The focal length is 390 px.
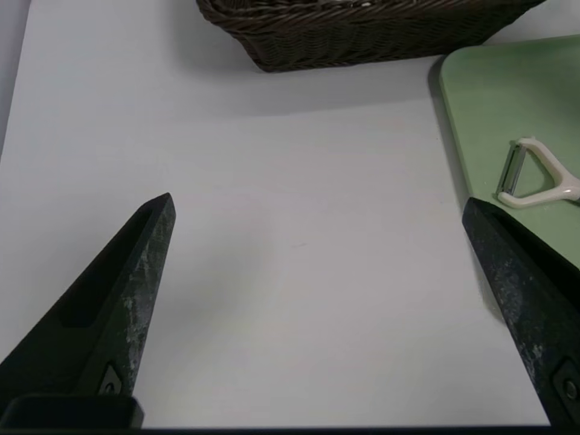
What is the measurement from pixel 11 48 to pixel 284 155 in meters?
0.327

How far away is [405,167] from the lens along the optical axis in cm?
34.6

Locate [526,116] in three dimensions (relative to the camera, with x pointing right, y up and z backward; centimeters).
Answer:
(21.7, 9.3, -35.5)

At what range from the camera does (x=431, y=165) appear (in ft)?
1.133

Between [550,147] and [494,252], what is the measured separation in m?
0.303

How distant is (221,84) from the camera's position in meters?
0.391

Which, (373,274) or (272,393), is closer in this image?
(272,393)

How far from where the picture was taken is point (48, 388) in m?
0.062

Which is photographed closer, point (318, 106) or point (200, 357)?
point (200, 357)

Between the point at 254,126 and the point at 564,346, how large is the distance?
0.326 metres

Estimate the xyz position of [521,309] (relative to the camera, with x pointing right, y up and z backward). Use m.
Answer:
(0.056, -0.022, -0.094)

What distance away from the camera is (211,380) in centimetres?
29.4

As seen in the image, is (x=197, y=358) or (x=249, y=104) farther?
(x=249, y=104)

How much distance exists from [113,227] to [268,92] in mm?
193

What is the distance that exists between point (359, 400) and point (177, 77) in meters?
0.342

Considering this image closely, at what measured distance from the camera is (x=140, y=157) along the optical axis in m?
0.367

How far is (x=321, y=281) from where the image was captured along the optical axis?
1.033 feet

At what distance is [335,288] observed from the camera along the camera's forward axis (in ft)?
1.025

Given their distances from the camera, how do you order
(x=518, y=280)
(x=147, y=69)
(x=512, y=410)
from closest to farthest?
1. (x=518, y=280)
2. (x=512, y=410)
3. (x=147, y=69)

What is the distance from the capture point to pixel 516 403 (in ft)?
0.904

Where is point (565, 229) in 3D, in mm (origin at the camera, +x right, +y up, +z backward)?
(225, -10, -316)

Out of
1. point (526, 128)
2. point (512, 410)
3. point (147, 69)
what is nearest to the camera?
point (512, 410)

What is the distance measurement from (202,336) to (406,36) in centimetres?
30.9
